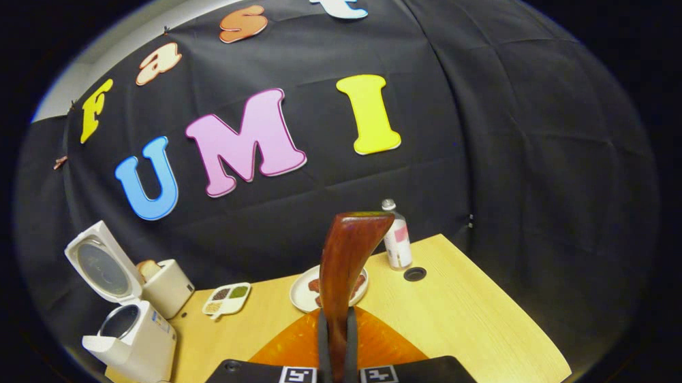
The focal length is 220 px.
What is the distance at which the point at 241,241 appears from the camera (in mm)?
689

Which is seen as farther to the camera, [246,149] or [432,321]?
[246,149]

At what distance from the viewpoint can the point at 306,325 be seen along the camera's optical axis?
3.87 inches

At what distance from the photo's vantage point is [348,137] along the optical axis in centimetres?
68.2

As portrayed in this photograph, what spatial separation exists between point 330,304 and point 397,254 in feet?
1.349

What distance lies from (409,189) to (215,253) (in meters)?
0.756

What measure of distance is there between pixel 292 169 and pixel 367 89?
398 millimetres

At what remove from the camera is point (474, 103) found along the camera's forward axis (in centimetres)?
62.9

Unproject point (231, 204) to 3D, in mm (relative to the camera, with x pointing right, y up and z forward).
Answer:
(-364, -42, 663)

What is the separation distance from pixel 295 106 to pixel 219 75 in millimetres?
335

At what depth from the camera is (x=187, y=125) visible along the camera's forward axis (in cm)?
58.9

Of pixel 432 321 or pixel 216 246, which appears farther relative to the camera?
pixel 216 246

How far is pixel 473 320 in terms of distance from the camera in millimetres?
258

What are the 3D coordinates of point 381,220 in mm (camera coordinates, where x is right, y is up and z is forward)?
(19, -15, 99)

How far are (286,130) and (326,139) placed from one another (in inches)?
5.16

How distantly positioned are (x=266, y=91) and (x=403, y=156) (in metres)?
0.521

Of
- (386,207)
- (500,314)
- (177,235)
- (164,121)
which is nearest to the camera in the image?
(500,314)

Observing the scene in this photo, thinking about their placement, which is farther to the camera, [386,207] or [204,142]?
[204,142]

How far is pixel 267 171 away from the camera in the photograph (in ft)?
2.180

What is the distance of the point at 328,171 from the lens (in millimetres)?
690

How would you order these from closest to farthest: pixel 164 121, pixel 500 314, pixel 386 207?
pixel 500 314, pixel 386 207, pixel 164 121

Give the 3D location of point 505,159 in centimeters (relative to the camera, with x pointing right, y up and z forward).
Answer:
(56.8, 14.4, 59.0)

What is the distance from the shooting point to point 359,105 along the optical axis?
2.198 ft
